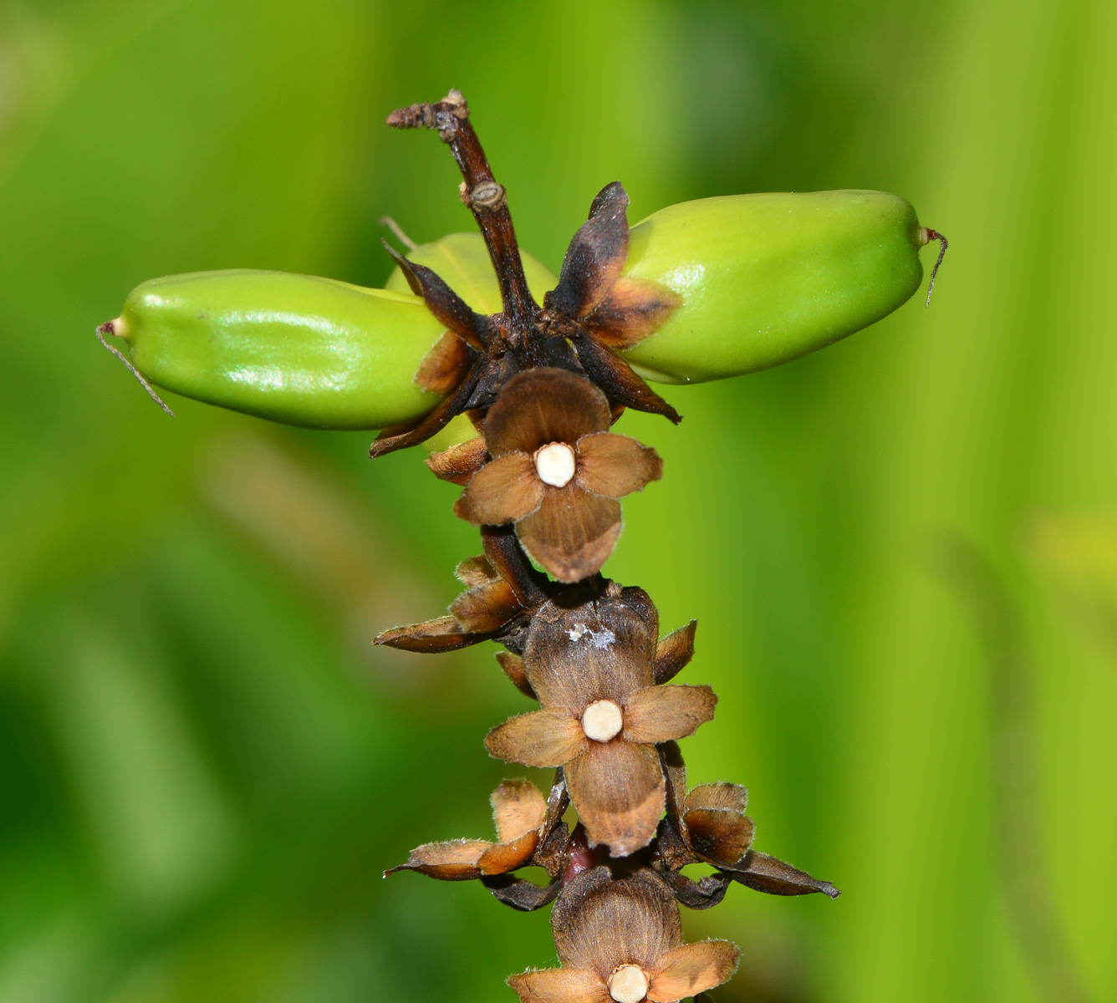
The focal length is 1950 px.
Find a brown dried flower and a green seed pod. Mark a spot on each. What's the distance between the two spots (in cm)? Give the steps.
Brown dried flower: at (604, 710), depth ≈ 14.1 cm
Green seed pod: at (283, 348), depth ≈ 14.3 cm
Difference across the image ≈ 3.5 cm
Depth difference = 14.3 - 14.1 = 0.2 cm
Distance = √(difference across the image² + depth difference²) = √(3.5² + 0.2²) = 3.5 cm
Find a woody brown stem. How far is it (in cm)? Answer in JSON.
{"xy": [477, 193], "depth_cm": 13.9}
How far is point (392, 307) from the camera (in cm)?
14.6
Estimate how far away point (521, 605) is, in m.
0.146
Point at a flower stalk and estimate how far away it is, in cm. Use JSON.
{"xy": [572, 613], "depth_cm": 14.4}
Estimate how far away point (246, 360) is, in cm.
14.4
